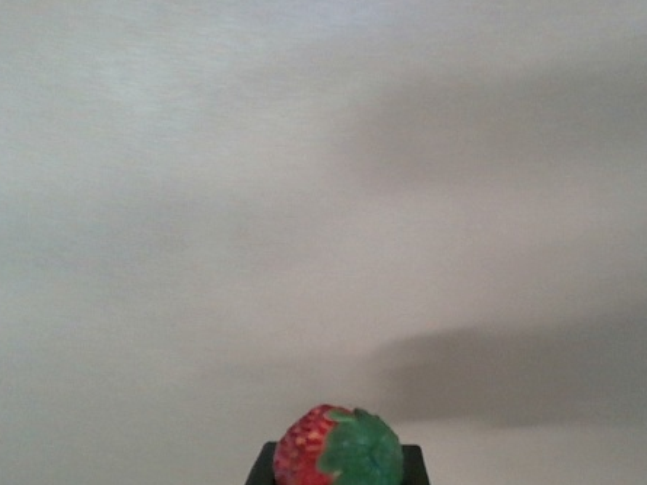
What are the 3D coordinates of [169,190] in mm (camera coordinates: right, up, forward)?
(-50, 17, 192)

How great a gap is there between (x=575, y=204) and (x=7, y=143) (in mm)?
185

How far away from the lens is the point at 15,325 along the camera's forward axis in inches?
8.69

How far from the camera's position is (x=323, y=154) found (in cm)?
17.8

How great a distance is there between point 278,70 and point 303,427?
0.345ft

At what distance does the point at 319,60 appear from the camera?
0.17 m

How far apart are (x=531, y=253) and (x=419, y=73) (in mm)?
65

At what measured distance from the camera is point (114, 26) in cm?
18.1

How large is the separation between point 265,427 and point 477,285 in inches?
3.79

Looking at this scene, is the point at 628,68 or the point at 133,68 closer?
the point at 628,68

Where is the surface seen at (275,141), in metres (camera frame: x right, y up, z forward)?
(-0.015, 0.031, 0.180)

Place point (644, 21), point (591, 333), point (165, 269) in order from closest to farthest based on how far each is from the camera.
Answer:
point (644, 21) < point (591, 333) < point (165, 269)

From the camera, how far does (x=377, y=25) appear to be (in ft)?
0.54

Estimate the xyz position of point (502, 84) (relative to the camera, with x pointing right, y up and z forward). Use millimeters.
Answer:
(52, 46, 162)

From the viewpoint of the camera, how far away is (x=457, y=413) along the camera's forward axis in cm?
19.3

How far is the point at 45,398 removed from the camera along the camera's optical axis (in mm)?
227

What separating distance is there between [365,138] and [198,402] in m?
0.12

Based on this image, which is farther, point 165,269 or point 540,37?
point 165,269

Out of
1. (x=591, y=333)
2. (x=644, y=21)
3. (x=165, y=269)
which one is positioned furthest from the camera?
(x=165, y=269)

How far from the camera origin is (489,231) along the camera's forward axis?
6.84 inches

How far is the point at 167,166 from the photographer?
0.623 ft

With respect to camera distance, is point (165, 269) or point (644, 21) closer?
point (644, 21)
